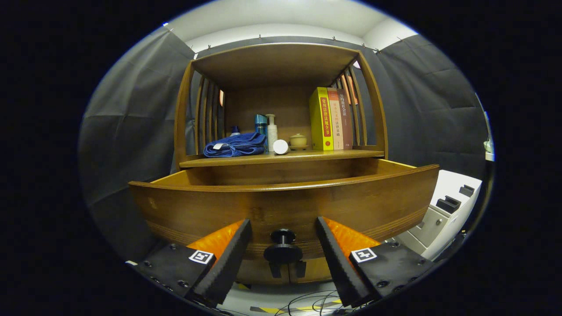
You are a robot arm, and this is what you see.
Point 390,106 is how far from the camera (meters)?
0.923

How far does point 298,237 lie from the point of view of this shot (meters)?
0.150

Of the two, point 282,59 and the desk at 351,153, which one is farther back?
point 282,59

Is point 379,213 nearer the camera than point 253,142 is? Return a boolean.
True

What is the direct line distance between point 390,106 and the desk at 351,153 (meters)?
1.127

